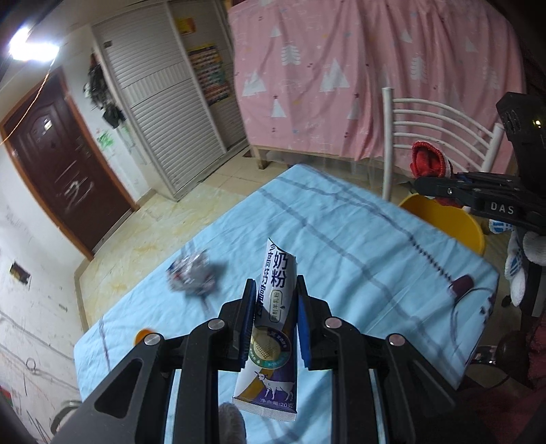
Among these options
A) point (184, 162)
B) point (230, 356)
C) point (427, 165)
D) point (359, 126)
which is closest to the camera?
point (230, 356)

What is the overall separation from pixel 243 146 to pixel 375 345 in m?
2.457

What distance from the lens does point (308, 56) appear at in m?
0.953

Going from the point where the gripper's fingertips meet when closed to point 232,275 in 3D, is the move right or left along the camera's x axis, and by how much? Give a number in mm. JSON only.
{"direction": "left", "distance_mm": 52}

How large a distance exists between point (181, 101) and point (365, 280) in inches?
79.53

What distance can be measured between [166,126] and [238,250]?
1.791m

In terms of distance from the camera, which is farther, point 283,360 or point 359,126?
point 359,126

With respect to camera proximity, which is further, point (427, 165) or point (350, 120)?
point (350, 120)

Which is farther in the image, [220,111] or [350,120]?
[220,111]

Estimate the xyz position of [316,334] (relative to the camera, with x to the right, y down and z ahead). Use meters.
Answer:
(0.016, 0.039, 0.073)

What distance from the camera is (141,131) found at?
1.337 m

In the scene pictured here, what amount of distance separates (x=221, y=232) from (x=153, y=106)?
1746 mm

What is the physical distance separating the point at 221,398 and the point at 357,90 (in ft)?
4.457

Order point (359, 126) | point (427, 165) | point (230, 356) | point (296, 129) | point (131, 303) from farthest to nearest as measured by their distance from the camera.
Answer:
point (296, 129)
point (359, 126)
point (131, 303)
point (427, 165)
point (230, 356)

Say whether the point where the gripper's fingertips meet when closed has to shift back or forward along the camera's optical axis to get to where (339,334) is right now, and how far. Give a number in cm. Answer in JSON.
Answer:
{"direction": "back", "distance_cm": 6.1}

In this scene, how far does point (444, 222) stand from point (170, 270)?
57.8 centimetres

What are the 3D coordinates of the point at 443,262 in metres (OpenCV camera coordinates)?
(0.201, 0.035, 0.189)

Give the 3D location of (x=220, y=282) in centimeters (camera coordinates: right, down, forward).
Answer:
(-6.8, 6.2, 25.2)

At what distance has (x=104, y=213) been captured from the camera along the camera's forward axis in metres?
1.765

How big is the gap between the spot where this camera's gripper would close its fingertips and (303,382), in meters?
0.106

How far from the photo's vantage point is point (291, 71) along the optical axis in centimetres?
107.1

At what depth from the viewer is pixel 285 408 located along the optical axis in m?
0.067

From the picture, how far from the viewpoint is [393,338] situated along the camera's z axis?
0.205ft

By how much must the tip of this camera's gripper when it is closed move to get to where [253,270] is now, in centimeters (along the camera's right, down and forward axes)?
(-2.5, 1.1, 12.2)

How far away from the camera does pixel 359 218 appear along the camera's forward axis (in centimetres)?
26.6

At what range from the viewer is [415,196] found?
40.6cm

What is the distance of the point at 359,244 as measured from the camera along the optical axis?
0.238 m
